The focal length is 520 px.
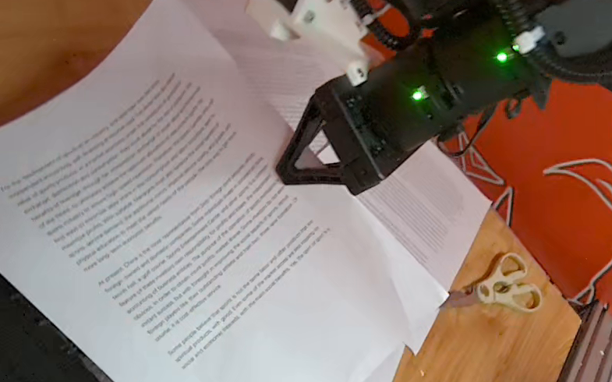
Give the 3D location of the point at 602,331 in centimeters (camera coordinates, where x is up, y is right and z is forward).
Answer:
(-20.2, 44.6, 70.4)

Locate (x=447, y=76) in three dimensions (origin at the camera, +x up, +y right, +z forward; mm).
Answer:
(65, 86, 314)

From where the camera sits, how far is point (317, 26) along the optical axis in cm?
36.2

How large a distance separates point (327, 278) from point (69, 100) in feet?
0.799

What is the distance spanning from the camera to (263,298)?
1.602 ft

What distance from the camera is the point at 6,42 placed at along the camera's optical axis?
1.764ft

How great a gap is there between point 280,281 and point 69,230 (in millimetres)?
156

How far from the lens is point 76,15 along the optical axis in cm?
58.6

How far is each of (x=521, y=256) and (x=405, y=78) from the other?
470 millimetres

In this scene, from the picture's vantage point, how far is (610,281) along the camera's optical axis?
71.9 cm

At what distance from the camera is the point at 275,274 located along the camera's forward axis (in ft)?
1.655

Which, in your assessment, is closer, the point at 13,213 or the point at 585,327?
the point at 13,213

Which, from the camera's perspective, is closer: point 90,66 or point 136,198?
point 136,198

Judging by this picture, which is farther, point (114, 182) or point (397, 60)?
point (114, 182)

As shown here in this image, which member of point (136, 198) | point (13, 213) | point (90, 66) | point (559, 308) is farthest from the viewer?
point (559, 308)

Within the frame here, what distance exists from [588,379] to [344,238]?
0.395 meters

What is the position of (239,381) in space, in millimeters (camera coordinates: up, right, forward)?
(-142, -46, 446)

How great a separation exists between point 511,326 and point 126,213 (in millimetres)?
435

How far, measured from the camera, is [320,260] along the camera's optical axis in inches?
20.88

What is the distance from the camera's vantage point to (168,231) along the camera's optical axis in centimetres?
48.4

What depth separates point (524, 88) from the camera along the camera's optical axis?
30.2 centimetres

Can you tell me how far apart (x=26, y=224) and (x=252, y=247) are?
0.153 metres

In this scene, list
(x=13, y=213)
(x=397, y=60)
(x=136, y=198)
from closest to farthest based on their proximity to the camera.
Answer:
1. (x=397, y=60)
2. (x=13, y=213)
3. (x=136, y=198)
